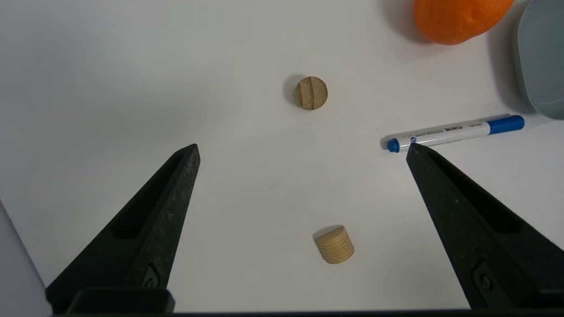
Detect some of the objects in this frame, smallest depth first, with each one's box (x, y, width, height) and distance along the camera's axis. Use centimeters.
1. orange fruit: [414, 0, 99, 45]; 24.4 cm
2. gray plastic bowl: [513, 0, 51, 120]; 29.5 cm
3. blue whiteboard marker: [387, 115, 138, 38]; 29.8 cm

